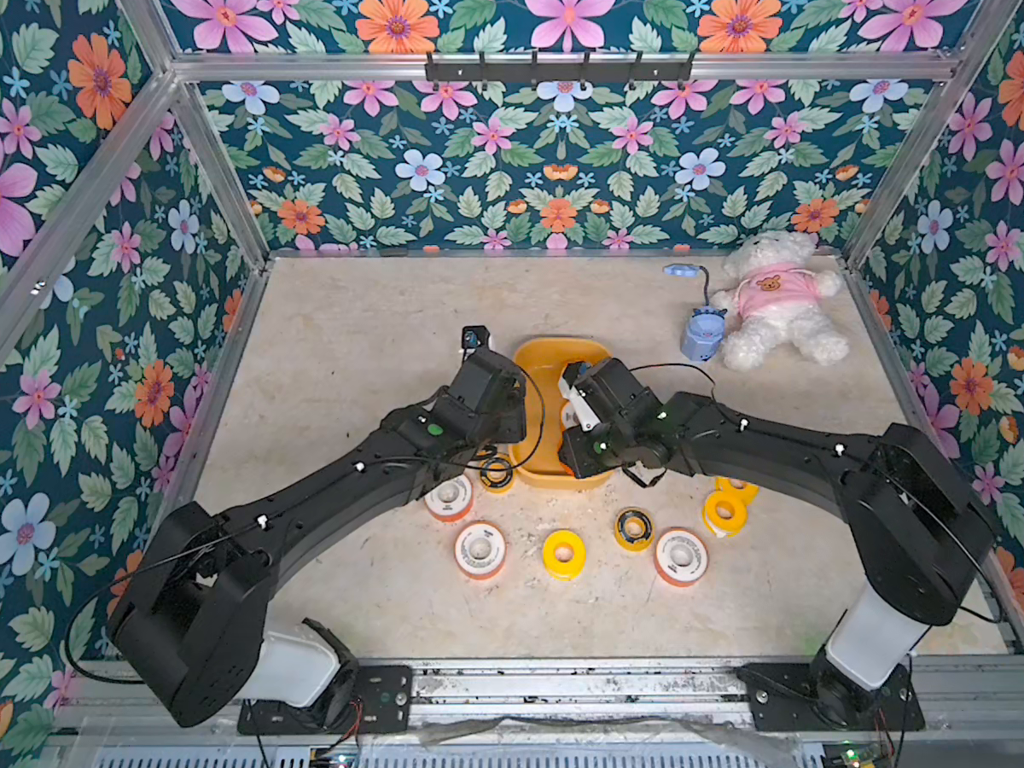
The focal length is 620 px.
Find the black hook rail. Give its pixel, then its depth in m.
(480, 72), 0.937 m
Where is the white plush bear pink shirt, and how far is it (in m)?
(775, 293), 1.051 m
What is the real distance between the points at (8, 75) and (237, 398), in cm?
54.1
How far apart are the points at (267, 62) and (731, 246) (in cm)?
88.9
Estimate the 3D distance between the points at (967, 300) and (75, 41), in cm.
130.3
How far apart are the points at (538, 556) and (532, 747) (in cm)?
21.3
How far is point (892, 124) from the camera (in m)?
1.047
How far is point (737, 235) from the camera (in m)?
1.239
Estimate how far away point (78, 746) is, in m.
0.725
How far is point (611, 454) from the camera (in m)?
0.765
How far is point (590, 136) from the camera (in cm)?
106.6
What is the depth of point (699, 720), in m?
0.742
